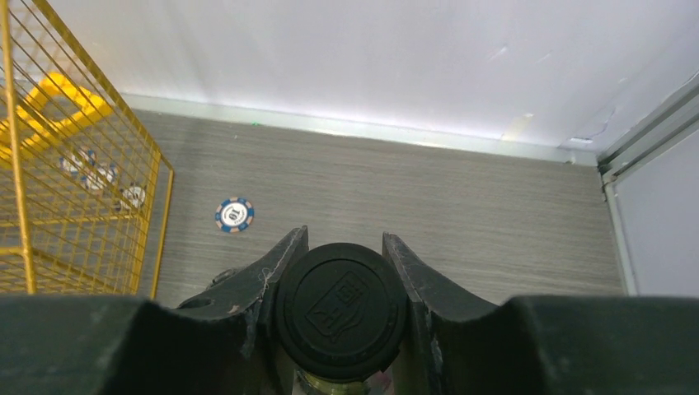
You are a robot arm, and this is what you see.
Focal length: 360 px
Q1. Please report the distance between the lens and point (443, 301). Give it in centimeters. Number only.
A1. 7.7

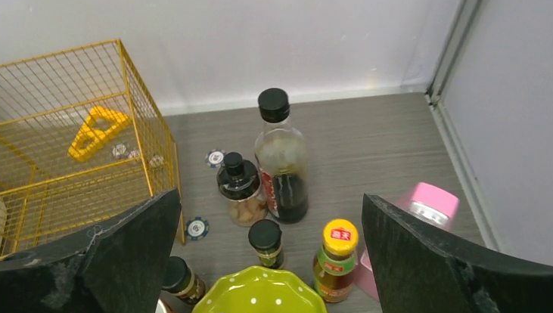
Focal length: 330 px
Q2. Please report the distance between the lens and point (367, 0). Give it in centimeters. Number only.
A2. 53.7

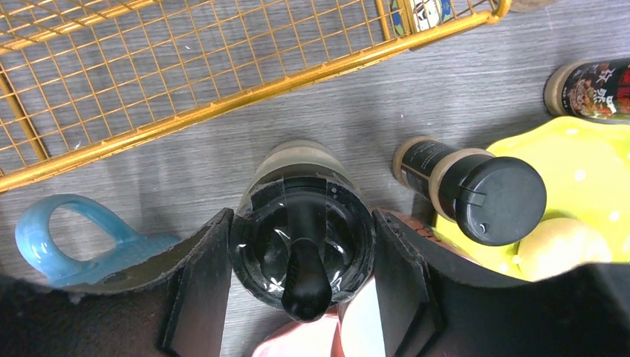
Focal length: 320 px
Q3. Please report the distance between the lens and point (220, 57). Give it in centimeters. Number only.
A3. 21.4

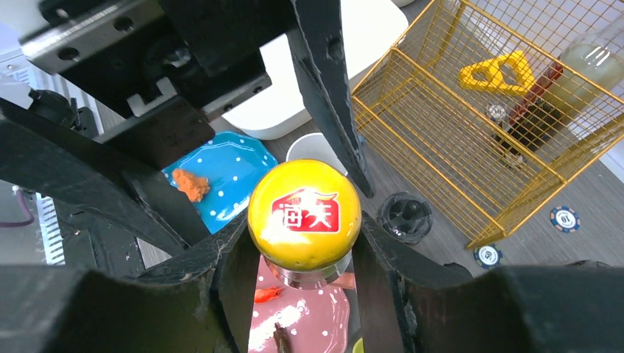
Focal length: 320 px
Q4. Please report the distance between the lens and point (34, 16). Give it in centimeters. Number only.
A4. 9.5

